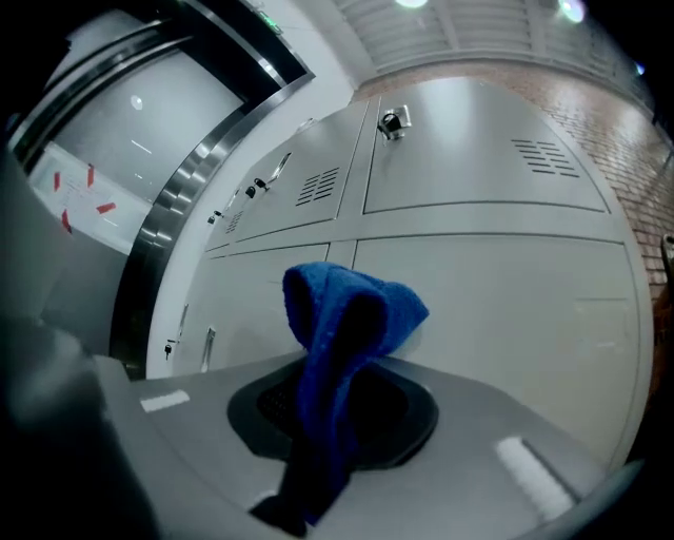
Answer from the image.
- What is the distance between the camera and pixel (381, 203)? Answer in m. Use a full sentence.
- The camera sees pixel (381, 203) at a depth of 0.15 m.
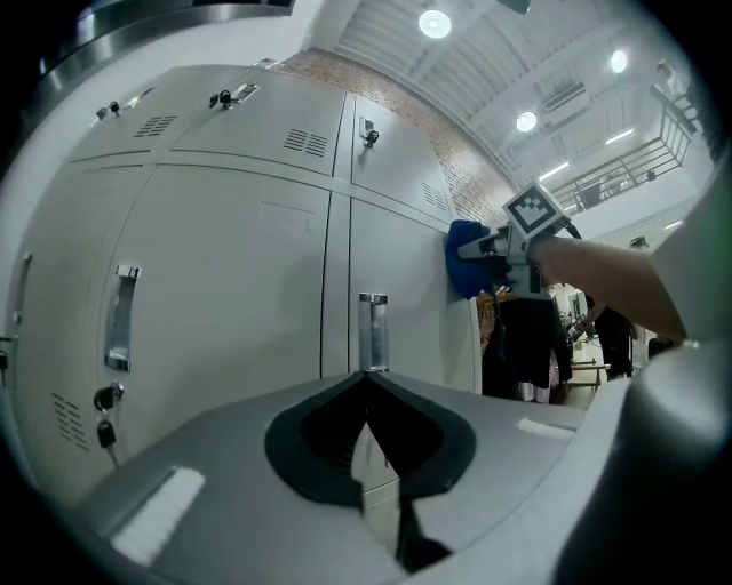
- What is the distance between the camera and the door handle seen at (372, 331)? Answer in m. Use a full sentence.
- The camera sees the door handle seen at (372, 331) at a depth of 0.21 m.
